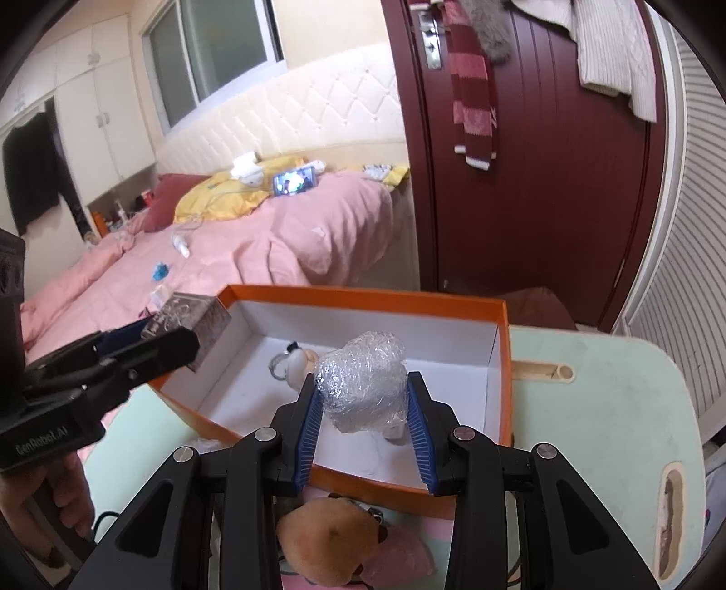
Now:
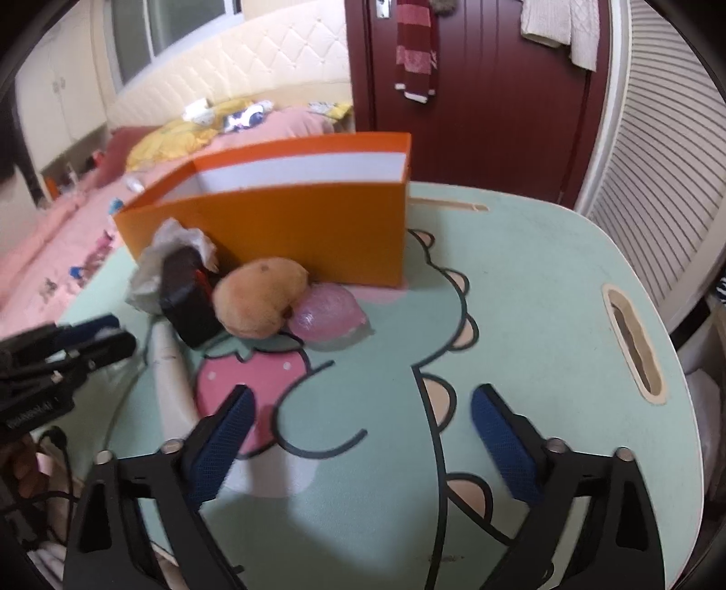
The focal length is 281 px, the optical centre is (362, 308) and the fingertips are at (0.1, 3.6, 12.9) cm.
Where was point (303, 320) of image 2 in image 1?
[371, 573]
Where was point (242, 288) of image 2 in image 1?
[313, 555]
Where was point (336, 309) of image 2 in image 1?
[406, 566]
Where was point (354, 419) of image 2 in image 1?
out of view
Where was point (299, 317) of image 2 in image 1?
[368, 573]
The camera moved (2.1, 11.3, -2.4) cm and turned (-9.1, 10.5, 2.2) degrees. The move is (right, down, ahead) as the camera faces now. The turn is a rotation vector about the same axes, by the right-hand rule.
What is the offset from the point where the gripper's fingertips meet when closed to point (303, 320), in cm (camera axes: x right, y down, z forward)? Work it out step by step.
In image 1: (371, 573)
Lens distortion: too large to triangulate
Depth ≈ 13.6 cm
Right of the camera = (x - centre x) × depth / focal length = (303 - 362) × 13.6 / 281 = -2.9 cm
Down from the camera = (y - centre y) × depth / focal length = (320 - 308) × 13.6 / 281 = 0.6 cm
From the fingertips = (right, down, depth) - fingertips = (-2.9, 0.6, 13.6) - (0.1, 3.6, 12.9) = (-3.0, -3.0, 0.7) cm
Between the fingers? no
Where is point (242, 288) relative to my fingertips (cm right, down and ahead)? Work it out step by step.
In image 1: (313, 555)
Lens distortion: too large to triangulate
Depth ≈ 13.3 cm
Right of the camera ≈ -6.1 cm
Down from the camera ≈ -1.0 cm
From the fingertips = (right, down, depth) - fingertips = (-6.1, -1.0, 13.3) - (0.1, 3.6, 12.9) = (-6.2, -4.6, 0.4) cm
Between the fingers? no
